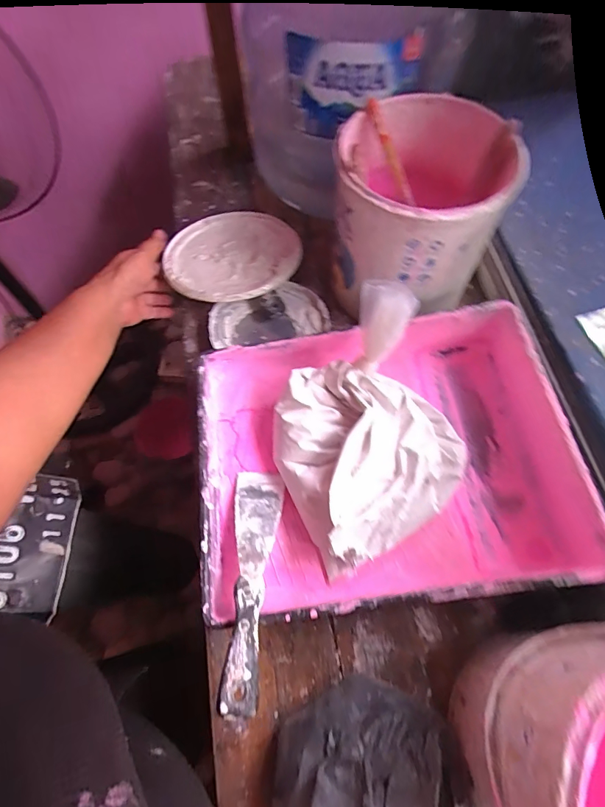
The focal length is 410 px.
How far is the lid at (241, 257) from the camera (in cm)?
55.0
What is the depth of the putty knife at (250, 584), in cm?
36.0
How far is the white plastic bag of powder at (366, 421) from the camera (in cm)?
37.9
